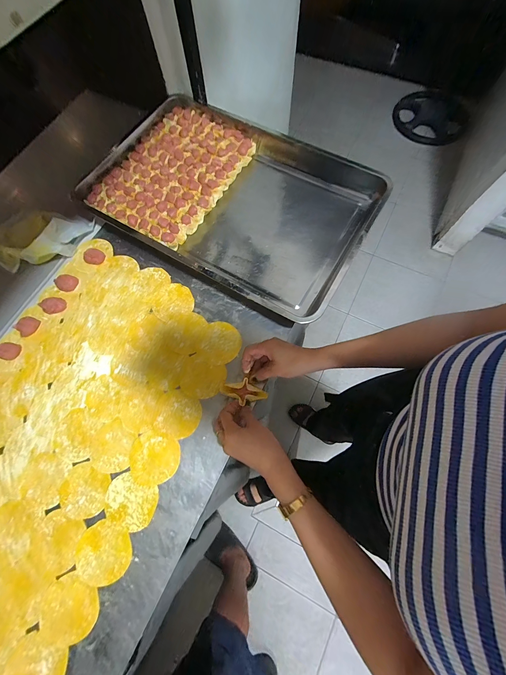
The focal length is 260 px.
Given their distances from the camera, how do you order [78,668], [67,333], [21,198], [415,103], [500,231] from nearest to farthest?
[78,668] < [67,333] < [21,198] < [500,231] < [415,103]

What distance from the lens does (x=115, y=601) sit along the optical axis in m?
0.378

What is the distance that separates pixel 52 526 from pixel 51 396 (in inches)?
7.97

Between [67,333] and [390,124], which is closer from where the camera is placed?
[67,333]

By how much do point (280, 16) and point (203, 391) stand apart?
1.321 m

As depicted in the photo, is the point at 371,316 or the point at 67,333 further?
the point at 371,316

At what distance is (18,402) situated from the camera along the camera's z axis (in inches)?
18.42

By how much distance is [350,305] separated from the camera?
1408 mm

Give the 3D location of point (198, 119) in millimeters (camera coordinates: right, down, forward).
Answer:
(-132, -530, 641)

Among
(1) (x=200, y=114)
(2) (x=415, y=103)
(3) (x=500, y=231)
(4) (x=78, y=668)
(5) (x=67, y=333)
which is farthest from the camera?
(2) (x=415, y=103)

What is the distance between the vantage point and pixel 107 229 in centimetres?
58.2

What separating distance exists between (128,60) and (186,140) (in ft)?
0.644

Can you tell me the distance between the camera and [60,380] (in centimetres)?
48.1

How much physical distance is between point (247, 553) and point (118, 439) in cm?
94.7

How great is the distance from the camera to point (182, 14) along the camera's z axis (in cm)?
53.7

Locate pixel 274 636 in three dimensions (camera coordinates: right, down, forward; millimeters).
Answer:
(82, 1116, 987)

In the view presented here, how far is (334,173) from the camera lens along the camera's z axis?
58.6 cm

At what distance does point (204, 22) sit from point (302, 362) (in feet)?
3.526

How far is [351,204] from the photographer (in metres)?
0.598

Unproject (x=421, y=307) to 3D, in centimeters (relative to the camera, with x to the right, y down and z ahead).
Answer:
(90.4, -16.0, 141.4)

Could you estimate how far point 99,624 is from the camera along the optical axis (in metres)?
0.370

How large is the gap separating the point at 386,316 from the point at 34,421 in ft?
4.762
